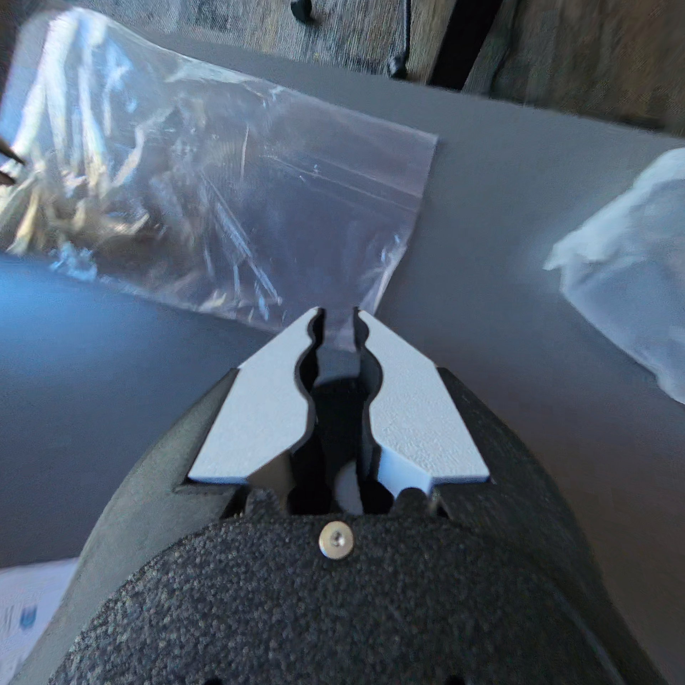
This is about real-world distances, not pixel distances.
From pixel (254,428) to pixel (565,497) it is 9 inches.
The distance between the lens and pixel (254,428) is 3 inches.
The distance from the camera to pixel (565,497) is 8 inches.
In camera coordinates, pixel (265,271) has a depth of 8 inches.
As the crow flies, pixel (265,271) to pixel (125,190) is 5 inches.
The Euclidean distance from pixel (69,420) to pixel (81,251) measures 5 inches.
